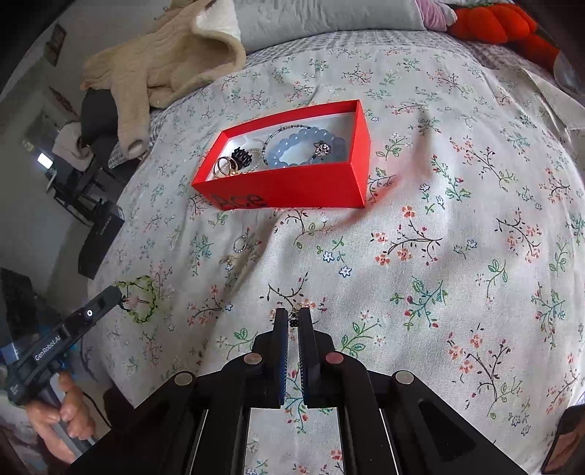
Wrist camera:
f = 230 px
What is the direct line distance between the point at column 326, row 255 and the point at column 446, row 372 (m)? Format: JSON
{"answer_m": 0.131}

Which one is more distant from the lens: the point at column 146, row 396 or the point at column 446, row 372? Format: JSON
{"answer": "point at column 146, row 396"}

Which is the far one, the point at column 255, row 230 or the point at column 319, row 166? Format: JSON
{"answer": "point at column 255, row 230"}

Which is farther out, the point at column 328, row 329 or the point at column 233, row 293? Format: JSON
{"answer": "point at column 233, row 293"}

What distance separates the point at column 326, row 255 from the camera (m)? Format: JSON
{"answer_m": 0.181}

